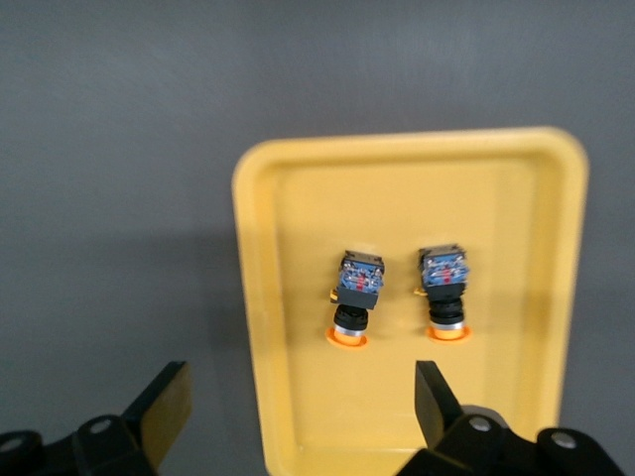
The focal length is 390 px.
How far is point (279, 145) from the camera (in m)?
0.288
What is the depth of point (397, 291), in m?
0.343
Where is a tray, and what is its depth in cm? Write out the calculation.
Position in the image: (298, 198)
Edge pixels: (246, 312), (572, 295)
Apparent size = sqrt((572 - 246)**2 + (312 - 295)**2) = 326 px
True size ~ 26.9 cm
Depth = focal length * true size / apparent size = 390 * 26.9 / 326 = 32.2 cm
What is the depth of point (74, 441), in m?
0.101
